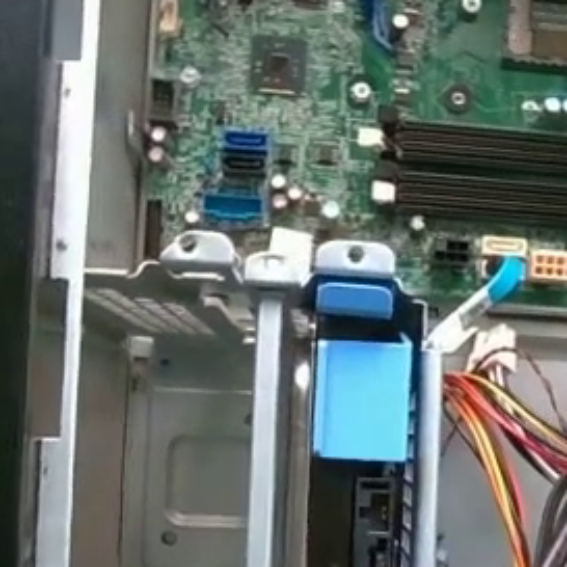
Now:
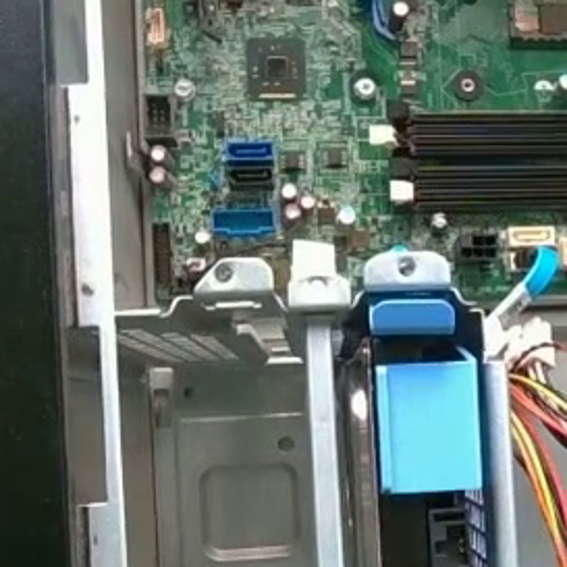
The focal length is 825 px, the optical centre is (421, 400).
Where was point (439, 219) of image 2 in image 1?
[417, 221]
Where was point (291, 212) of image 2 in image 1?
[278, 202]
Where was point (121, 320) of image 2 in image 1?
[90, 277]
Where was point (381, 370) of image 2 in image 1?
[322, 344]
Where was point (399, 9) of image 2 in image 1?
[399, 21]
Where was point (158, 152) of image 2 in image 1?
[159, 133]
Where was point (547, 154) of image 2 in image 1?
[527, 170]
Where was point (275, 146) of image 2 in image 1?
[270, 138]
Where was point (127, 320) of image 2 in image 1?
[97, 278]
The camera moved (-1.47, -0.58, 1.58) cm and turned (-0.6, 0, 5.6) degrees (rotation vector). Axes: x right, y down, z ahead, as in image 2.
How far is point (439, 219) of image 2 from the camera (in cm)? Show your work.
Same point in image 1: (417, 221)
Lens distortion: small
Without the rotation = (417, 221) rotated by (0.6, 0, -5.6) degrees = (399, 213)
Parallax in x = 399 - 439 = -40 px
Pixels from centre = 399 - 421 = -22 px
Depth = (focal length * move right - pixels from centre * move ahead) / parallax = (825 * (-1.47) - (-22) * 1.58) / (-40) = (-1212.75 - (-34.76)) / (-40) = -1177.99 / (-40) = 29.4 cm
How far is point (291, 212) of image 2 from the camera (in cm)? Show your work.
Same point in image 1: (278, 202)
Lens distortion: small
Without the rotation = (278, 202) rotated by (0.6, 0, -5.6) degrees = (259, 208)
Parallax in x = 259 - 291 = -32 px
Pixels from centre = 259 - 421 = -162 px
Depth = (focal length * move right - pixels from centre * move ahead) / parallax = (825 * (-1.47) - (-162) * 1.58) / (-32) = (-1212.75 - (-255.96)) / (-32) = -956.79 / (-32) = 29.9 cm
